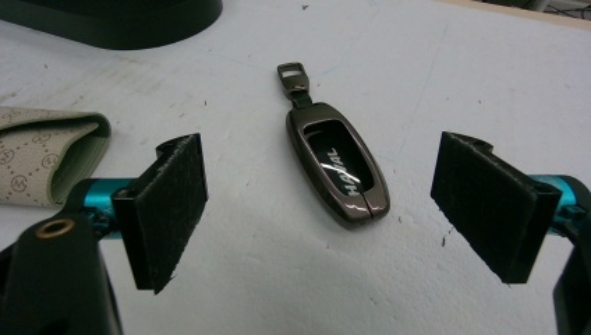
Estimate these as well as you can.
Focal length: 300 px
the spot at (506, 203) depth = 7.6 cm
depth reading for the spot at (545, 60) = 25.5 cm
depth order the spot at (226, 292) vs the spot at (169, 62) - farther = the spot at (169, 62)
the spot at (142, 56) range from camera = 26.5 cm
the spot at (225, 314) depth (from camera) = 12.8 cm
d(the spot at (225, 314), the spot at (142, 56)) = 23.4 cm
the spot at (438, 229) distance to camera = 15.3 cm
